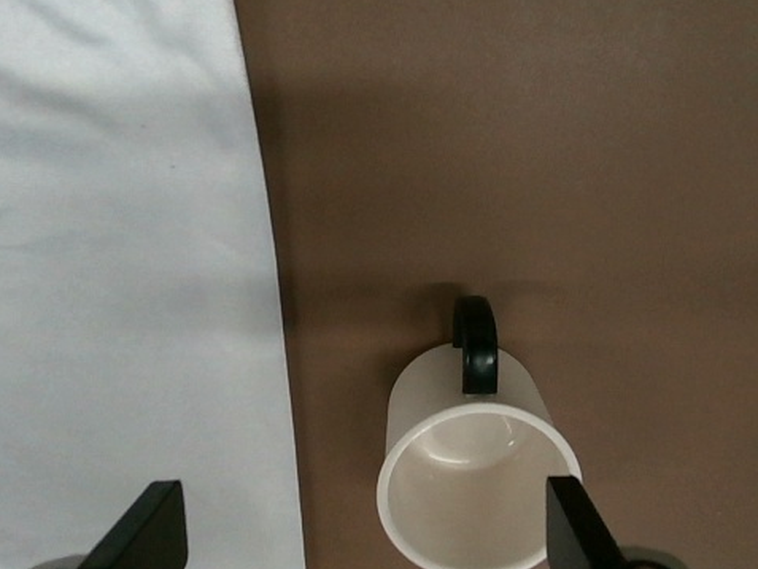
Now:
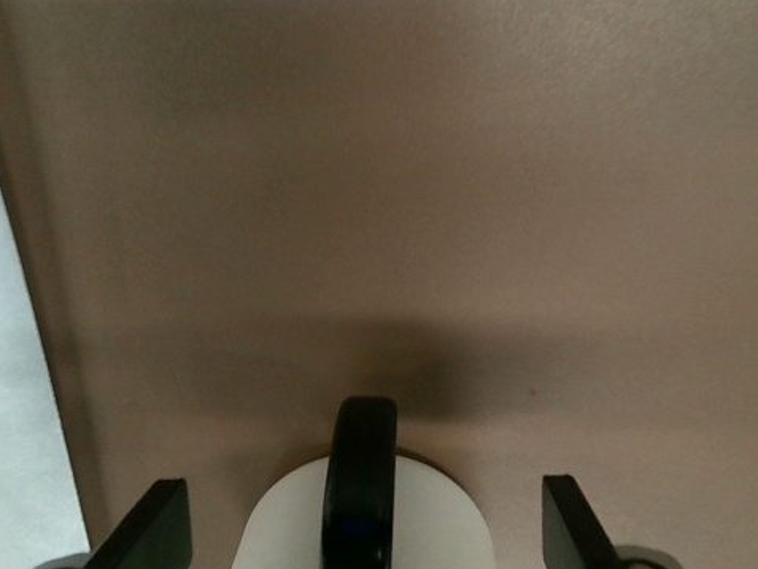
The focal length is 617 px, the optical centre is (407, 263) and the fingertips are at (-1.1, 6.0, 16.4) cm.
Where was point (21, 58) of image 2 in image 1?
[283, 122]
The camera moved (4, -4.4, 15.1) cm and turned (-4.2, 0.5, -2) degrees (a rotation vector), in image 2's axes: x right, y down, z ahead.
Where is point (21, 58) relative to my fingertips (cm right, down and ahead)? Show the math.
In image 1: (283, 122)
Lens distortion: small
Corrected for the turn = (283, 122) rotated by (4.2, -0.5, 2) degrees = (281, 69)
Shift in x = 281 - 21 = 260 px
Pixels from centre = 281 - 407 = -126 px
Depth = (focal length * move right - pixels from centre * move ahead) / shift = (617 * 4 - (-126) * 15.1) / 260 = (2468 - (-1902.6)) / 260 = 4370.6 / 260 = 16.8 cm
Right of the camera = (x - centre x) * depth / focal length = (21 - 407) * 16.8 / 617 = -10.5 cm
Down from the camera = (y - centre y) * depth / focal length = (58 - 263) * 16.8 / 617 = -5.6 cm
From the fingertips = (right, down, depth) - fingertips = (-10.5, -5.6, 16.8) - (-1.1, 6.0, 16.4) = (-9.4, -11.6, 0.4) cm
Would closing now pinch that exact spot? no
